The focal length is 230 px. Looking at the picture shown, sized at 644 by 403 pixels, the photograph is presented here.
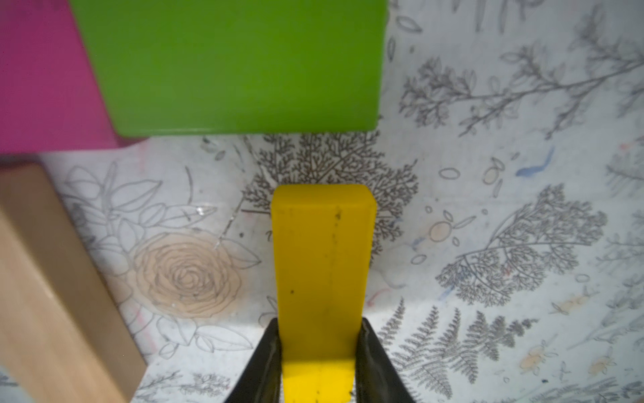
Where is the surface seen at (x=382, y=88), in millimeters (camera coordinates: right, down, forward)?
(19, -31, 67)

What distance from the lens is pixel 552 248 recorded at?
0.100 meters

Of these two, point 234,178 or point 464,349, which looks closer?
point 234,178

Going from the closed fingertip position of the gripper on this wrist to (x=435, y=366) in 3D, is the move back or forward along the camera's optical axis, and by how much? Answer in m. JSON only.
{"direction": "forward", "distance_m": 0.032}

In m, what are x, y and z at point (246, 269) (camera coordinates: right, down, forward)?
(-0.028, 0.024, 0.086)

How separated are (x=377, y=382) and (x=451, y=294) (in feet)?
0.203

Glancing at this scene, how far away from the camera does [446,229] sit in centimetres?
9.0

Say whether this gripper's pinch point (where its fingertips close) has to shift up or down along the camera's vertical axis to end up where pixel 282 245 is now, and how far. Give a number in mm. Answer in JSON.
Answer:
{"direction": "up", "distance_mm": 39}

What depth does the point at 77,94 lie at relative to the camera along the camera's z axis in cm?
4.7

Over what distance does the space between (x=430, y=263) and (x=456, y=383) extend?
0.096m

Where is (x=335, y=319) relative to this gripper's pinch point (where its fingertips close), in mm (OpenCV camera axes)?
(5, -15, -21)

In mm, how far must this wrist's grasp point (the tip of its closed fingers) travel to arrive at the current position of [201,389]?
72

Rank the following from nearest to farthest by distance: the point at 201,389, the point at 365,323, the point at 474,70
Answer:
1. the point at 474,70
2. the point at 365,323
3. the point at 201,389

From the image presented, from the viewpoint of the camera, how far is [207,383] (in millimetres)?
110

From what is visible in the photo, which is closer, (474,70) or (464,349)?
(474,70)

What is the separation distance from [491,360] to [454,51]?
0.156m

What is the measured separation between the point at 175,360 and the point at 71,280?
0.055m

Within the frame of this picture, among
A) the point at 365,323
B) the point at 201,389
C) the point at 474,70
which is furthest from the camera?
the point at 201,389

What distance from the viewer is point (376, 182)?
78 millimetres

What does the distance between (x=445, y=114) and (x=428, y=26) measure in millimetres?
24

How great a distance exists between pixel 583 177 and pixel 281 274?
119 mm

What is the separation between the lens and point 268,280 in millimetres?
90

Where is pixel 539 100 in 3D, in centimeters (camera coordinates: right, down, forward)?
(7.2, -3.0, 7.3)

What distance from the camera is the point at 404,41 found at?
0.063 metres

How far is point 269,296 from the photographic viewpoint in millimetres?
93

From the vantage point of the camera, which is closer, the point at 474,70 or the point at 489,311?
the point at 474,70

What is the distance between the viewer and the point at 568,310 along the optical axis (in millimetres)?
120
